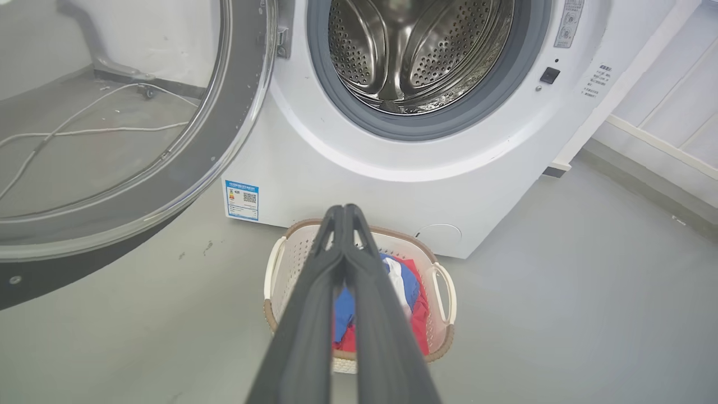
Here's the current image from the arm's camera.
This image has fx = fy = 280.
Can you tell how far pixel (425, 286) is from the camera?
A) 110.9 centimetres B) 52.9 centimetres
=> B
Is pixel (188, 372) nearer to the camera than pixel (517, 207), or the other way round?
A) pixel (188, 372) B) pixel (517, 207)
=> A
Answer this for the image: pixel (580, 206) closer to the camera than pixel (431, 159)?
A) Yes B) No
=> B
